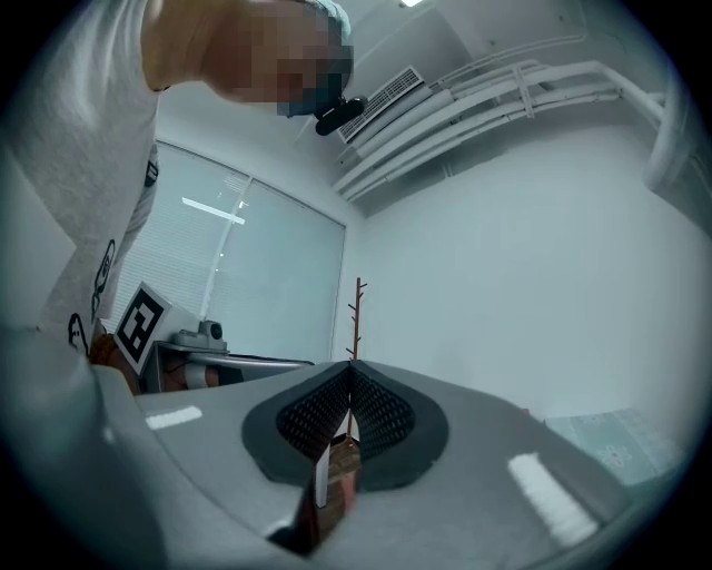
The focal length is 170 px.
farther from camera: pixel [418, 351] than pixel [485, 332]?
(A) No
(B) Yes
Answer:
B
Say how far pixel [482, 231] is from pixel [243, 183].
(A) 207.4 cm
(B) 135.2 cm
Answer:
A
Estimate the camera's range to pixel [482, 231].
(A) 187.0 cm
(B) 111.5 cm
(C) 39.6 cm
(D) 66.5 cm
Answer:
B
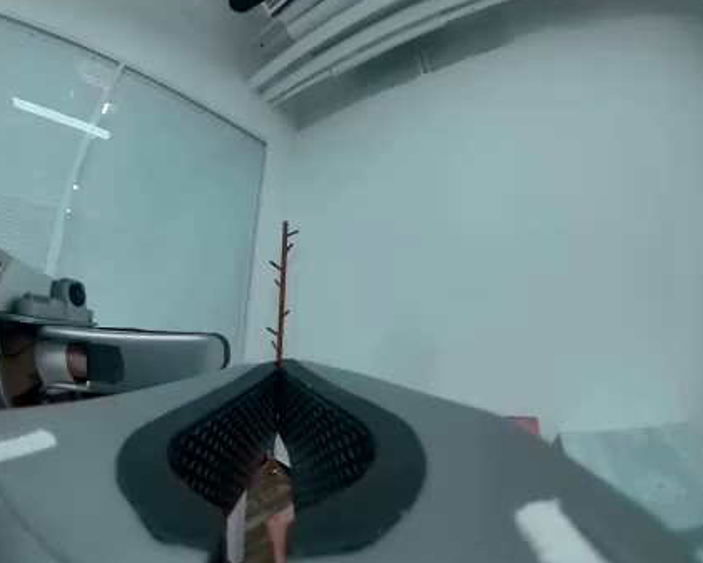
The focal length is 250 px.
farther from camera: pixel [80, 186] than pixel [141, 104]?
(A) No
(B) Yes
Answer:
A
Say how far pixel [80, 186] is from pixel [244, 223].
(A) 102.1 cm
(B) 217.9 cm
Answer:
A
Estimate the camera's range to pixel [244, 223].
(A) 85.9 cm
(B) 47.2 cm
(C) 25.9 cm
(D) 156.6 cm
Answer:
D
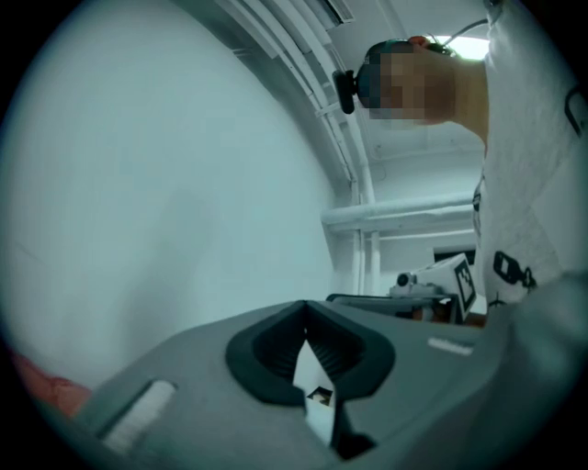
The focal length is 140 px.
farther from camera: pixel [308, 263] than pixel [261, 249]?
(A) No
(B) Yes
Answer:
B
Say how far pixel [261, 249] is from pixel [174, 270].
(A) 21.3 cm
(B) 42.6 cm
(C) 170.9 cm
(D) 85.4 cm
Answer:
B
Estimate the camera's range to pixel [174, 270].
(A) 38.4 cm
(B) 80.0 cm
Answer:
A
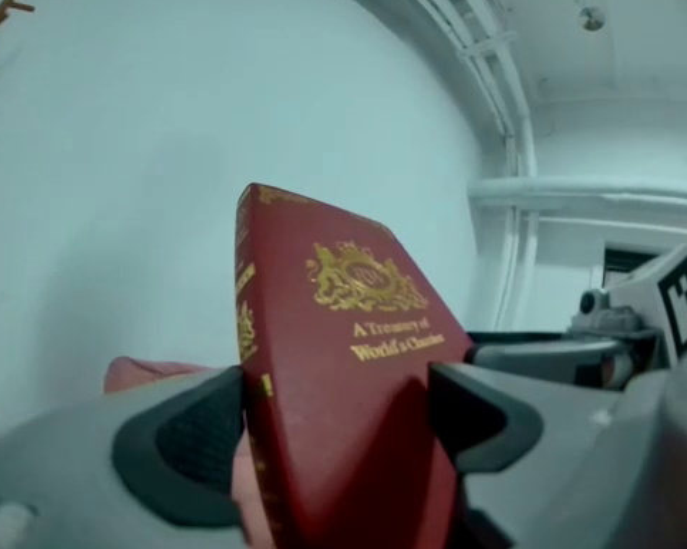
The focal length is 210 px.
farther from camera: pixel [280, 232] than pixel [374, 243]?
(A) No
(B) Yes
Answer:
A
Say how far pixel [141, 181] is from pixel [406, 221].
(A) 119.3 cm
(B) 82.9 cm
Answer:
A
Estimate the camera's range to pixel [175, 317].
(A) 221.6 cm
(B) 55.1 cm
(C) 444.3 cm
(D) 110.5 cm
Answer:
B
